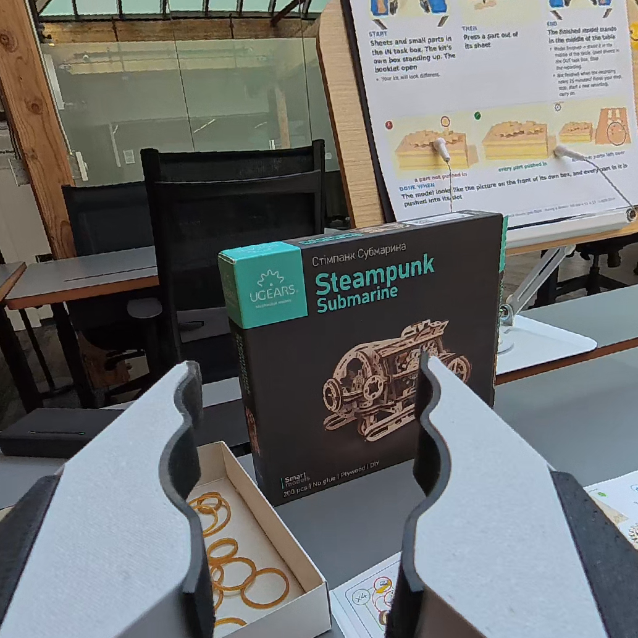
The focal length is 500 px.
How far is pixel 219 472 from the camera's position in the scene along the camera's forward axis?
36.6cm

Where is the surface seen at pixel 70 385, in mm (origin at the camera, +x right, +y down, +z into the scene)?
(-1372, 395, 2690)

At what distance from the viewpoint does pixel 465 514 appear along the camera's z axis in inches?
3.07

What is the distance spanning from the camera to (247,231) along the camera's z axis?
1330 mm

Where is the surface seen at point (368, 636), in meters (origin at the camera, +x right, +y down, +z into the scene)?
(0.024, 0.157, 0.221)

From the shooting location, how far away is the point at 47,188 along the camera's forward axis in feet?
7.847

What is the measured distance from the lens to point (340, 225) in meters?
3.144

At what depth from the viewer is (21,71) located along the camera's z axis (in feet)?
7.511

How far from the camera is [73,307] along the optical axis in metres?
1.567

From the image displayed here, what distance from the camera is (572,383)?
475mm

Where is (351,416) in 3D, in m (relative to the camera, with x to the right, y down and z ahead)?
(0.022, 0.071, 0.338)

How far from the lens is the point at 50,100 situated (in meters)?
2.361
